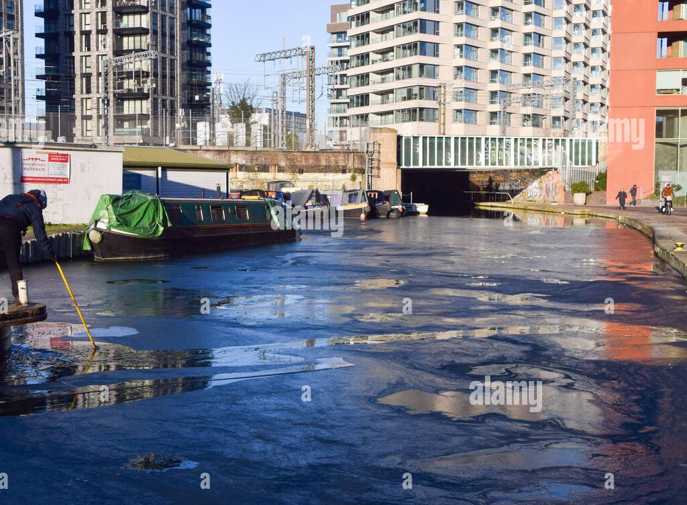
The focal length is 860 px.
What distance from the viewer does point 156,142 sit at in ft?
227

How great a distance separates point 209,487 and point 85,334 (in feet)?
22.9

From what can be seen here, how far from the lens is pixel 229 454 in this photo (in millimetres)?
7232

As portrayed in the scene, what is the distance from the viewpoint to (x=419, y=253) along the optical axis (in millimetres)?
28946

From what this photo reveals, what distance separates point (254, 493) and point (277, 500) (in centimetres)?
22

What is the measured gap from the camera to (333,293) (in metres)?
18.1

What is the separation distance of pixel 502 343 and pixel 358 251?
58.6ft

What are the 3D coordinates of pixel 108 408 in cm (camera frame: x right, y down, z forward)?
(-237, 157, 861)

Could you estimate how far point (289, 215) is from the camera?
35.9m

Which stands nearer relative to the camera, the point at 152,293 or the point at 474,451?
the point at 474,451

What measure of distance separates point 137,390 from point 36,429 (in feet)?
5.32

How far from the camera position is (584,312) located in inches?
612

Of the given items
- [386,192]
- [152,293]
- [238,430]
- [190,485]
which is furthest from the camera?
[386,192]

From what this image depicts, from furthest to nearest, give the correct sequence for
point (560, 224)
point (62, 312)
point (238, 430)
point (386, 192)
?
point (386, 192) > point (560, 224) > point (62, 312) > point (238, 430)

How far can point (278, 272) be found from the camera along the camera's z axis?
2306cm

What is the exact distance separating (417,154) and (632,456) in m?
68.3

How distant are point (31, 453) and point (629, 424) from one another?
5416 millimetres

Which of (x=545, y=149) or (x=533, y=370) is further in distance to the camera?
(x=545, y=149)

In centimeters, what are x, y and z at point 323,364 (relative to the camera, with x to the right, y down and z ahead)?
(-25, 141, 1084)

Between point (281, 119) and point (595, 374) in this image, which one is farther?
point (281, 119)

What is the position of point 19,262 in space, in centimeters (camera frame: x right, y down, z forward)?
(-424, 13, 1110)

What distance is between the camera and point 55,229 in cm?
2880

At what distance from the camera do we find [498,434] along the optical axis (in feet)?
25.5
